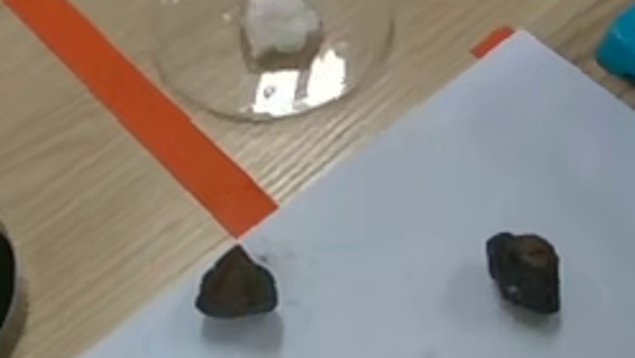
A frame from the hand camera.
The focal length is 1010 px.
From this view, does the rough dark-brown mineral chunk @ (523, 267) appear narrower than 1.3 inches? Yes.
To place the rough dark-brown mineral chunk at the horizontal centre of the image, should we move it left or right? Left.
